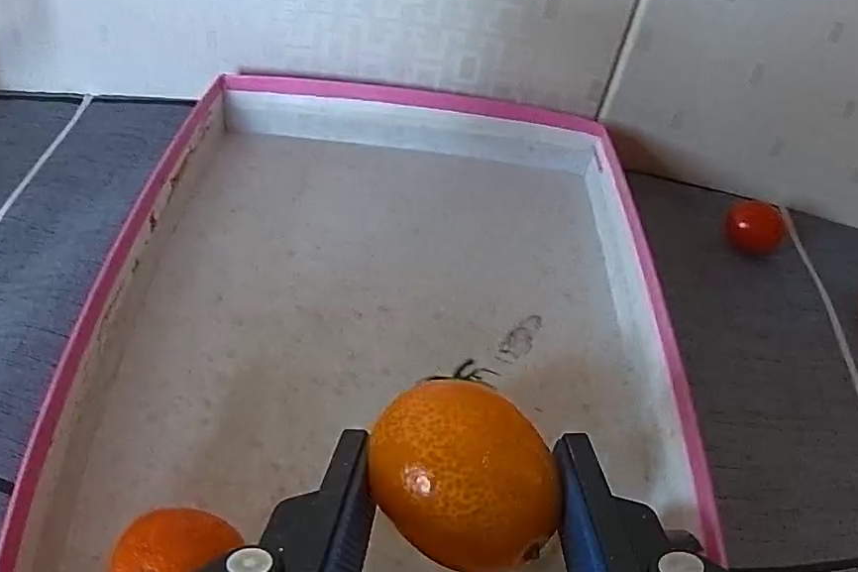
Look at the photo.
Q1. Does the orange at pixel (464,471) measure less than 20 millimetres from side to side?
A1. no

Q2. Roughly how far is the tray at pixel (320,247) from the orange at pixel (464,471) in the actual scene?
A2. 15.6 centimetres

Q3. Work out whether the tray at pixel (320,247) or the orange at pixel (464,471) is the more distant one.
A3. the tray

